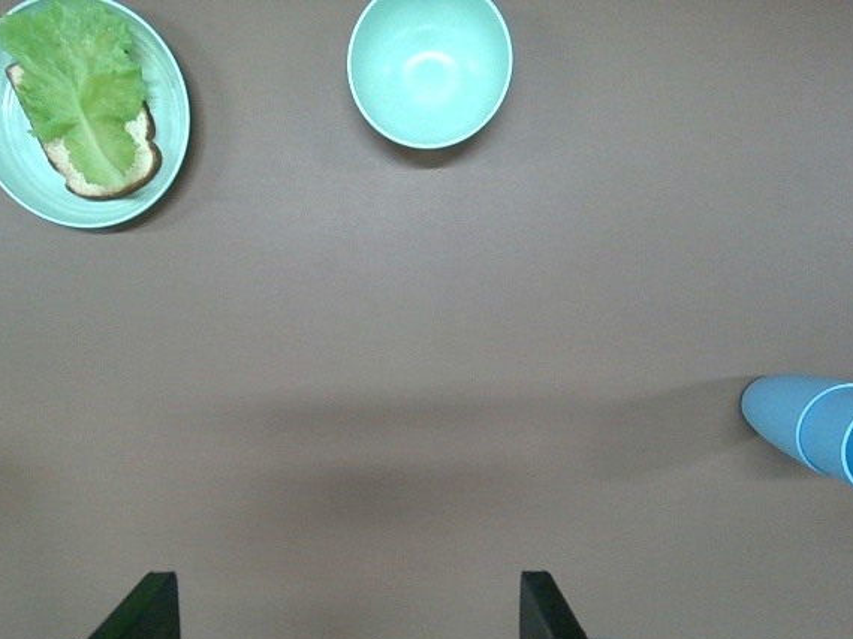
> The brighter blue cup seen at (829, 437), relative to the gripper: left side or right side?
right
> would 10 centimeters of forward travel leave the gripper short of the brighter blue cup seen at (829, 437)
yes
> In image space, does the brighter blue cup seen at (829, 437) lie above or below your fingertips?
above
